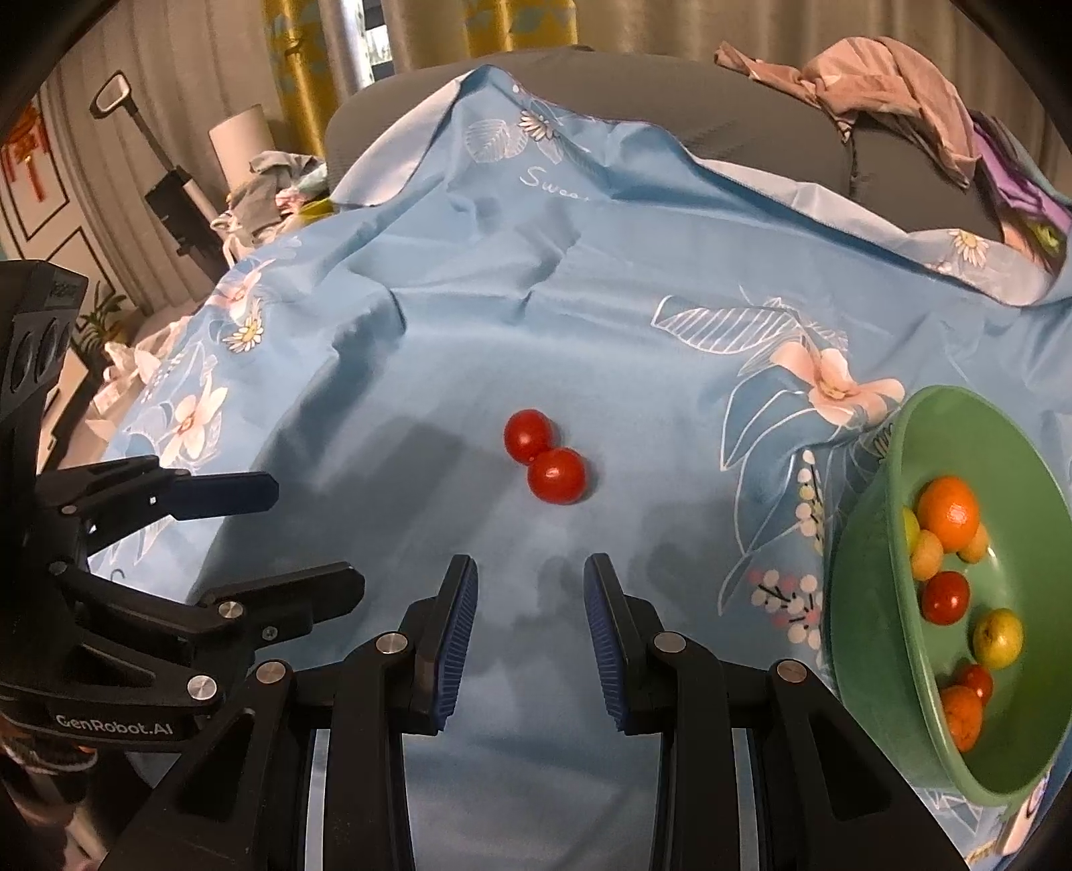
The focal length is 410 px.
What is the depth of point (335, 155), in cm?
47.4
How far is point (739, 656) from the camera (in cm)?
13.8
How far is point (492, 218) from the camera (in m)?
0.378
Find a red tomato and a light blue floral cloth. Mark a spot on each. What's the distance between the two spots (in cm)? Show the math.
Red tomato: at (556, 476), depth: about 19.0 cm
Light blue floral cloth: at (727, 352), depth: about 23.1 cm
Gap across the image: about 13.3 cm
Depth gap = 23.1 - 19.0 = 4.1 cm
Straight-line distance = sqrt(gap across the image^2 + depth gap^2) = sqrt(13.3^2 + 4.1^2) = 13.9 cm
